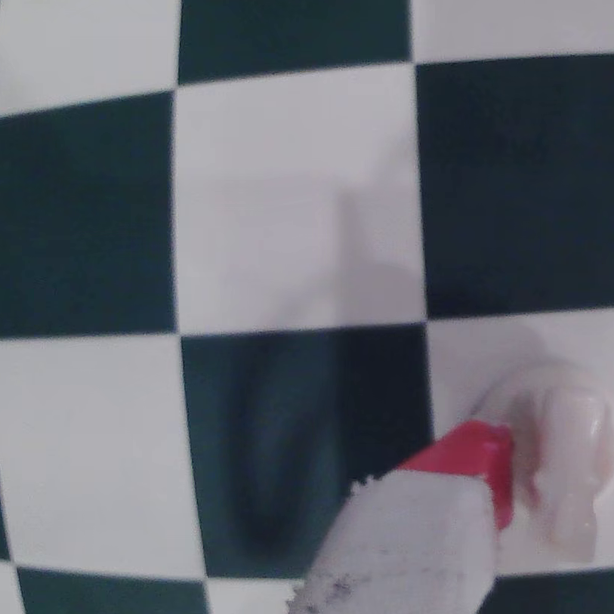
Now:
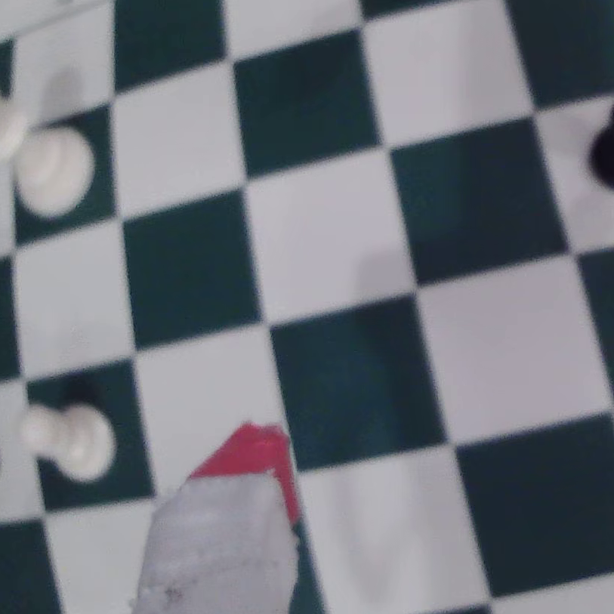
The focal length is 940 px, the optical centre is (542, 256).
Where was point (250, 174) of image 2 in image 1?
[185, 73]
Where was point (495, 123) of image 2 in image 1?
[605, 51]
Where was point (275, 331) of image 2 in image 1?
[187, 345]
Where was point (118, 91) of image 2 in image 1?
out of view
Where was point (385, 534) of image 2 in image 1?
out of view
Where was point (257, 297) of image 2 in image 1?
[170, 283]
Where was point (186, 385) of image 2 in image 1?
[56, 404]
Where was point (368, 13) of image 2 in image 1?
out of view
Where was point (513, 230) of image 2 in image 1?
[606, 245]
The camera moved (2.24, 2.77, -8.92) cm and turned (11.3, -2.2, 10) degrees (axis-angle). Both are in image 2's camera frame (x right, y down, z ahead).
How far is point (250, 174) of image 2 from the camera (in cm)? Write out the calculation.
Match in image 1: (185, 73)
Lens distortion: too large to triangulate
Depth ≈ 22.1 cm
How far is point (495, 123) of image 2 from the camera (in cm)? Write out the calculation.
Match in image 1: (605, 51)
Lens distortion: too large to triangulate
Depth ≈ 22.4 cm
